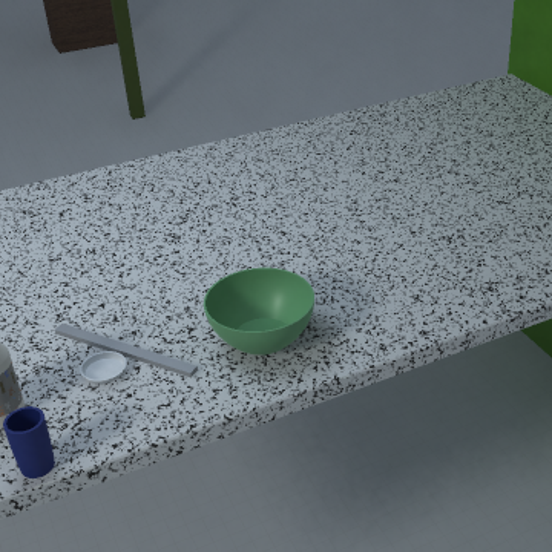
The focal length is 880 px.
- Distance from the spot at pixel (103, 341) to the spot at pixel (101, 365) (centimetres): 4.5 cm
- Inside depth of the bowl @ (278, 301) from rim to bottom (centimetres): 6.0 cm
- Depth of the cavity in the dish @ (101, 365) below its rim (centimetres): 0.7 cm
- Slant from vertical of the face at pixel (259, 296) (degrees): 32°
